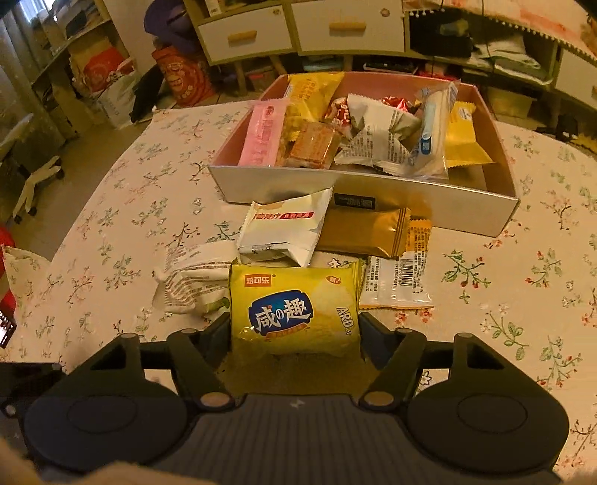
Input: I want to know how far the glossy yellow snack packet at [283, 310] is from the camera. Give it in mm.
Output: 127
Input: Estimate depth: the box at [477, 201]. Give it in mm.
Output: 162
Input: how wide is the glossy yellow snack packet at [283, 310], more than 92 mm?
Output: no
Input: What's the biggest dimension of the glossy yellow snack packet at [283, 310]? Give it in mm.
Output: 60
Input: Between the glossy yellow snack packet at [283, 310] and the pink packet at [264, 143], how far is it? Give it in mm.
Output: 171
